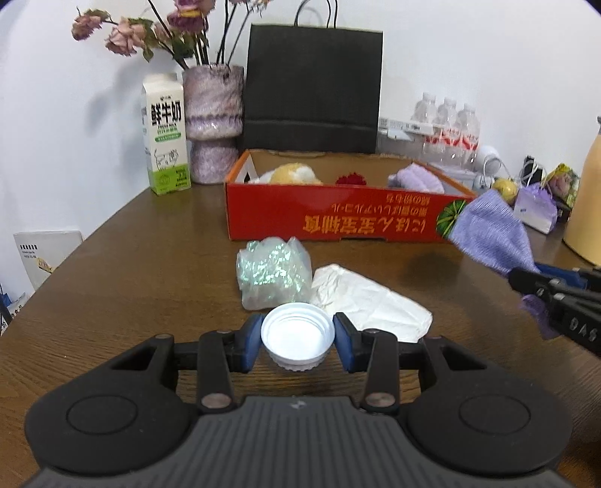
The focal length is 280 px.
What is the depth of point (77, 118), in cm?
52.0
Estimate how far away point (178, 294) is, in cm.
23.7
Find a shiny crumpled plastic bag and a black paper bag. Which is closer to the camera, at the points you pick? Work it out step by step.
Shiny crumpled plastic bag: at (272, 272), depth ≈ 19.9 cm
Black paper bag: at (312, 94), depth ≈ 46.2 cm
Compare the depths: 19.9 < 46.2
Closer to the camera: shiny crumpled plastic bag
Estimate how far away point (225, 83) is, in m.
0.438
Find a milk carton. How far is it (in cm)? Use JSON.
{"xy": [163, 135], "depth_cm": 43.8}
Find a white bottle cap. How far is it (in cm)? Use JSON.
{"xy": [297, 340], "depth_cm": 13.0}
